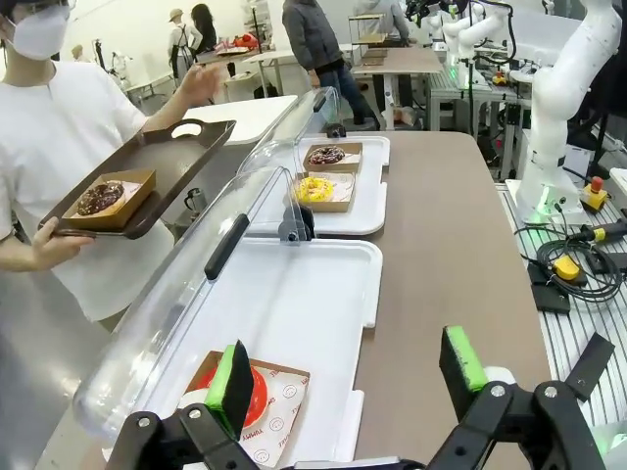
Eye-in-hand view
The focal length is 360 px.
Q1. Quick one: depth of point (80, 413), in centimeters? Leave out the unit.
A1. 25.7

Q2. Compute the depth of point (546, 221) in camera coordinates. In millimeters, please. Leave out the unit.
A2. 821

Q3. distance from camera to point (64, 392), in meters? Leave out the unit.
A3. 1.388

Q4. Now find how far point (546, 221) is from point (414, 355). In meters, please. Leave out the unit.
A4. 0.663

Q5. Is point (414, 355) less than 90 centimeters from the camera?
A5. yes

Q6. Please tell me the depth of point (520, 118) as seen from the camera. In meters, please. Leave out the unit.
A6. 2.027

